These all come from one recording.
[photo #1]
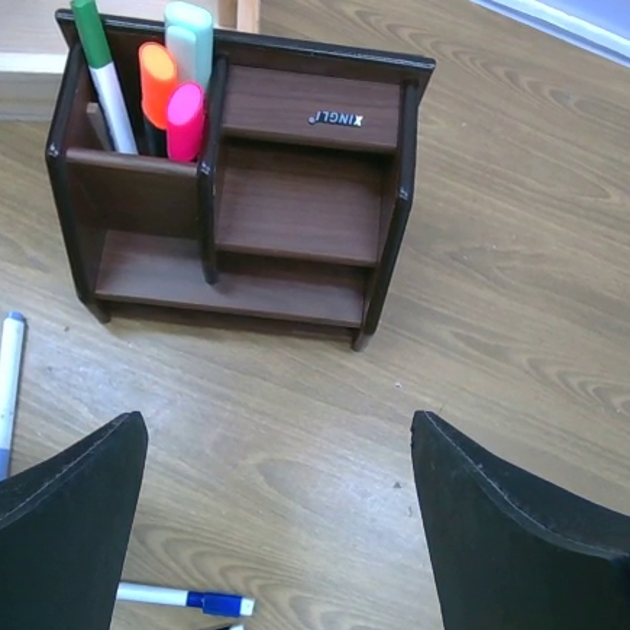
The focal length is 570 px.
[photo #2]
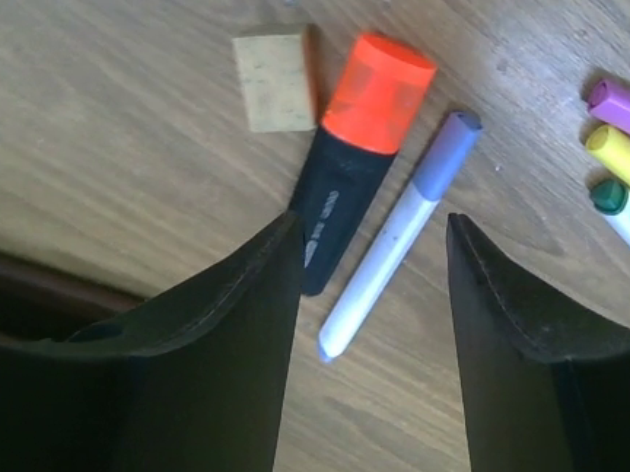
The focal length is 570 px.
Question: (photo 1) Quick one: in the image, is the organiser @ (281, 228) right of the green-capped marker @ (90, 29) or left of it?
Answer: Right

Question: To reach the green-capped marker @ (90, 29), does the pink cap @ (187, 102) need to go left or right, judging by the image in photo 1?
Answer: Left

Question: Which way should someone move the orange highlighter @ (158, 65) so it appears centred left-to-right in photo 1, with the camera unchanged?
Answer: Right

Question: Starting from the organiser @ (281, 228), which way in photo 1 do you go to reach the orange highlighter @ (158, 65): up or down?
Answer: Up

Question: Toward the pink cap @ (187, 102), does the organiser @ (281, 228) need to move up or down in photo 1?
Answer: Up

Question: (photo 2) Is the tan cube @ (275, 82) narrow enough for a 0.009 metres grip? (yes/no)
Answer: No

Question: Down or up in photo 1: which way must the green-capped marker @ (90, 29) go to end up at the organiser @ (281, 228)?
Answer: Down

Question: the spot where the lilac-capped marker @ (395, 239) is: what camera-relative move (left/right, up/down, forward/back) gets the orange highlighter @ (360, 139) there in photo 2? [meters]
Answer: Right by 0.01 metres, then down by 0.04 metres, then forward by 0.03 metres

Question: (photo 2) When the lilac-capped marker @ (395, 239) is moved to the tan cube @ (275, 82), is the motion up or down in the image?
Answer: Up

